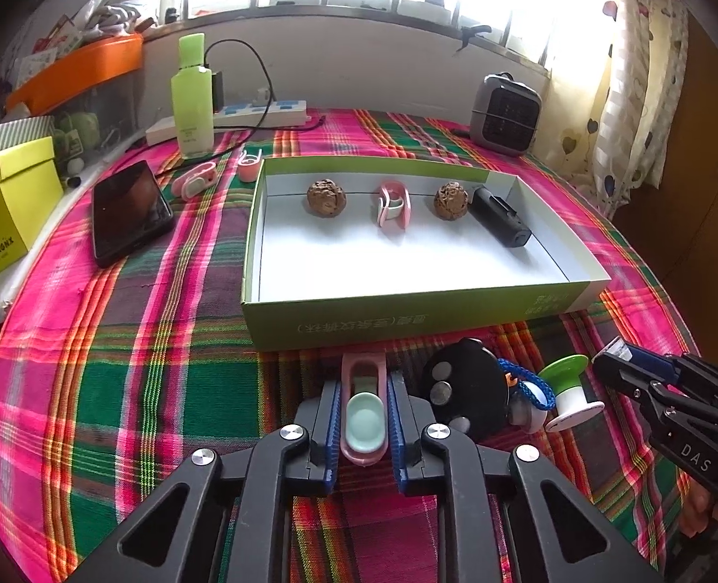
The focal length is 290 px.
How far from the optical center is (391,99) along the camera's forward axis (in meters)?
0.53

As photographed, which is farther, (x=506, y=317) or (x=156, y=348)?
(x=506, y=317)

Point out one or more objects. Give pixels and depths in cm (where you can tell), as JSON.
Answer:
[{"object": "green-and-white spool", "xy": [571, 393], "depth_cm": 10.8}, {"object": "green bottle", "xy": [192, 105], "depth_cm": 23.4}, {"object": "yellow box", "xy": [12, 207]}, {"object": "green-walled white tray", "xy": [410, 318], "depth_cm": 13.2}, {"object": "grey heater", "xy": [504, 110], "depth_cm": 35.4}, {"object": "pink clip", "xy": [364, 408], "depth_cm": 10.0}]

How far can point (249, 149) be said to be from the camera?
0.29 m

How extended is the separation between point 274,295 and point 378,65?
564mm

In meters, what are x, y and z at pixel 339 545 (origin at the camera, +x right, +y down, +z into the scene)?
(-0.008, 0.097, 0.080)

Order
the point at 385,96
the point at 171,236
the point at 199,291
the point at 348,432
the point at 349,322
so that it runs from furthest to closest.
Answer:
1. the point at 385,96
2. the point at 171,236
3. the point at 199,291
4. the point at 349,322
5. the point at 348,432

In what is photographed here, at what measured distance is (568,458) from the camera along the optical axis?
106 millimetres

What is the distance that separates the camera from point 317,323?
0.398 feet

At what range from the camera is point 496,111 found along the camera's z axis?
1.178 ft

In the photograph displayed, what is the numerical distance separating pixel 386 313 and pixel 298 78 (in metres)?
0.56

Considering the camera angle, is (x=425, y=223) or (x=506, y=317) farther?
(x=425, y=223)

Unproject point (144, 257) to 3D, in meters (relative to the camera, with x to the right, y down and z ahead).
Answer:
(-0.154, -0.026, 0.166)

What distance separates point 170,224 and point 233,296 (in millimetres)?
98

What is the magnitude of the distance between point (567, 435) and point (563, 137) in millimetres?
744

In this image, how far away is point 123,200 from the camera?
0.19 metres

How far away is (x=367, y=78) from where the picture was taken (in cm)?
48.2

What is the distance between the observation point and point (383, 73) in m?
0.48
